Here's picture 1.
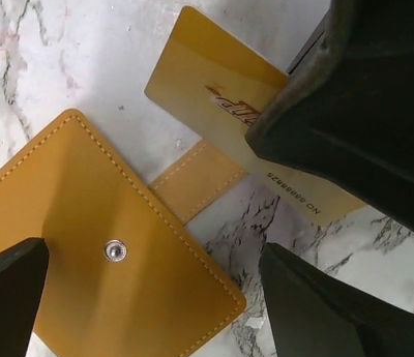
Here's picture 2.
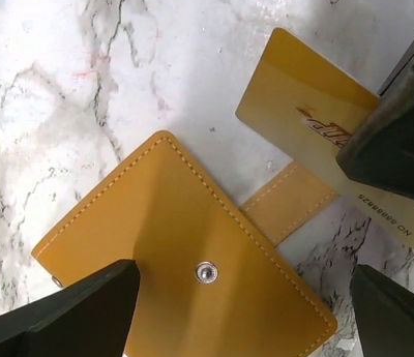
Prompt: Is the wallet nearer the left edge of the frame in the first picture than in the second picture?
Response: Yes

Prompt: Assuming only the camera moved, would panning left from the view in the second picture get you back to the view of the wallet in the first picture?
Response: No

